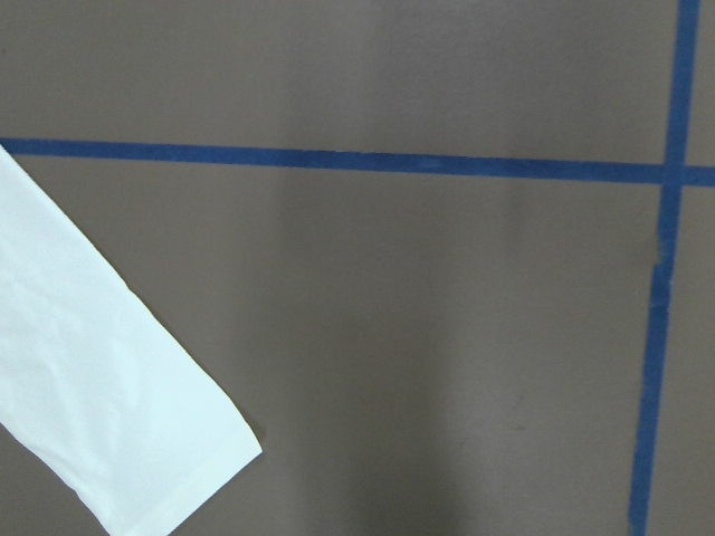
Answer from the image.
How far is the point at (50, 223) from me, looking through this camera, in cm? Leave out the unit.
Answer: 31.2
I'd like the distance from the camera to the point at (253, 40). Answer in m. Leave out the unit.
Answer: 0.288
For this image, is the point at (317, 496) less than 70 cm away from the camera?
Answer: yes
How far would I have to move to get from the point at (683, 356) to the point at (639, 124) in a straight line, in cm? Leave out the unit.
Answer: 12.2
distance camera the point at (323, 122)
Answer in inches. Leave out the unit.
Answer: 11.2
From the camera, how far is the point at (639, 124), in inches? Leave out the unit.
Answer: 10.3
